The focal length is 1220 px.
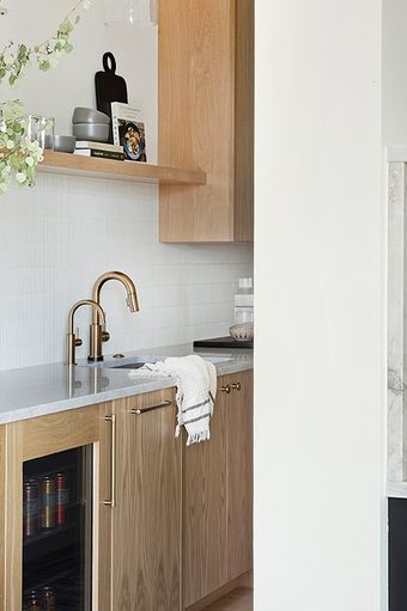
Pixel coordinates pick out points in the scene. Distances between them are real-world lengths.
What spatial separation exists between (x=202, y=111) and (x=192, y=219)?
0.43 m

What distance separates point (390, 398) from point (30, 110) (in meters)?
2.31

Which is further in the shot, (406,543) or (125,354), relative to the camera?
(125,354)

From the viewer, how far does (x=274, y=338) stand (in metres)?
2.19

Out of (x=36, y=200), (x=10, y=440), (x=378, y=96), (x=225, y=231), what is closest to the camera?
(x=378, y=96)

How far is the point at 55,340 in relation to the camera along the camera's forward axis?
13.7 feet

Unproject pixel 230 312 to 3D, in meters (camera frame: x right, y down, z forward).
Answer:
(0.12, 0.03, 5.60)

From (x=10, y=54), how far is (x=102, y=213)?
82cm

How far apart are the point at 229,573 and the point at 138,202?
4.81ft

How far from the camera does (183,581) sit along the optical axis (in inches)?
158

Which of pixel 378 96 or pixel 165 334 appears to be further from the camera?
pixel 165 334

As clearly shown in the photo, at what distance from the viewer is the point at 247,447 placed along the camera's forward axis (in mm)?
4520

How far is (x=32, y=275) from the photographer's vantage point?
4.04 m

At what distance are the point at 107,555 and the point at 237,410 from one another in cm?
107

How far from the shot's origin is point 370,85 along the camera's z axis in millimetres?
2097

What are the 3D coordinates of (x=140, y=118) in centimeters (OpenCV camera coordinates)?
(-25, -73, 478)

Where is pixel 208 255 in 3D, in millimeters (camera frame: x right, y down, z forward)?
(24, -221, 5356)

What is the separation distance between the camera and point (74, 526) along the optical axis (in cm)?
336

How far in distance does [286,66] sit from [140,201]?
2.67m

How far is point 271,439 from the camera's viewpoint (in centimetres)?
219

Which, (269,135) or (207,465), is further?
(207,465)

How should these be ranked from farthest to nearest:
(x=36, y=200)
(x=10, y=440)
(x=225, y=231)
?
1. (x=225, y=231)
2. (x=36, y=200)
3. (x=10, y=440)

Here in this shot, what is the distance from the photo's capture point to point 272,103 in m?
2.18
